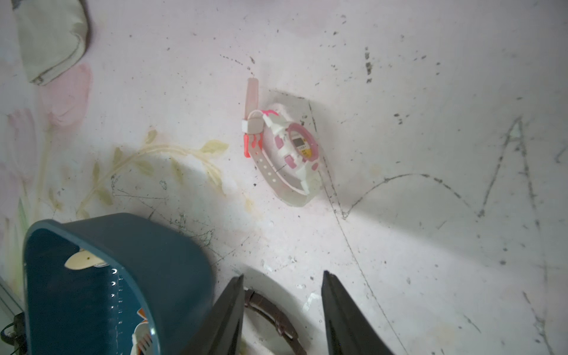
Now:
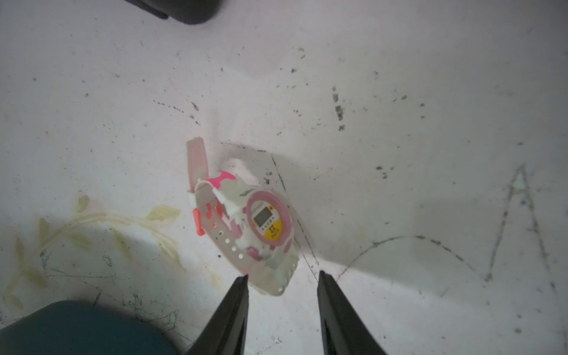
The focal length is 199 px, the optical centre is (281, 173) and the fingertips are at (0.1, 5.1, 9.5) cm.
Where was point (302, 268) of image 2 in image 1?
[321, 198]
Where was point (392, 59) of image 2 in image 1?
[417, 25]
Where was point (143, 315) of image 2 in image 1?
[185, 232]
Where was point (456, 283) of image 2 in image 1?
[452, 217]
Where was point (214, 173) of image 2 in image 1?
[263, 109]
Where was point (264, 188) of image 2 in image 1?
[300, 126]
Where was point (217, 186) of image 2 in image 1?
[266, 114]
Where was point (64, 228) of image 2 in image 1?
[133, 156]
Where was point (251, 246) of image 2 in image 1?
[289, 154]
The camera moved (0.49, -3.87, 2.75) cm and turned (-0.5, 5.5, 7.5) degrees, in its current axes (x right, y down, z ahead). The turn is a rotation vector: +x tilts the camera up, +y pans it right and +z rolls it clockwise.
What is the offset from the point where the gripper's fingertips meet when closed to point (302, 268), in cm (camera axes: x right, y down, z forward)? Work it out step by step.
Match in image 1: (321, 198)
Lens distortion: small
Corrected for the turn = (321, 198) rotated by (0.5, -5.5, -7.5) degrees = (304, 192)
Parallax in y = 192 - 268 = -76 px
Pixels from centre = 192 - 173 = 19 px
Depth = (focal length * move down - pixels from centre * move ahead) / parallax = (199 * (-3.87) - 19 * 2.75) / (-76) = (-770.13 - 52.25) / (-76) = -822.38 / (-76) = 10.8 cm
Right of the camera ≈ 1.2 cm
Down from the camera ≈ 4.8 cm
Offset = (right, down, depth) - fingertips = (1.2, 4.8, 10.8) - (0.1, 5.1, 9.5) = (1.1, -0.3, 1.3) cm
Between the fingers? maybe
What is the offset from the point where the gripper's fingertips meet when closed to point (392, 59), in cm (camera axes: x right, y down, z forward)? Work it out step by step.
Match in image 1: (417, 25)
Lens distortion: small, but non-square pixels can throw off triangulation
Depth ≈ 8.8 cm
Right of the camera ≈ 4.9 cm
Down from the camera ≈ -4.7 cm
Offset = (right, down, depth) - fingertips = (4.9, -4.7, 8.8) - (0.1, 5.1, 9.5) = (4.8, -9.8, -0.7) cm
Between the fingers? no
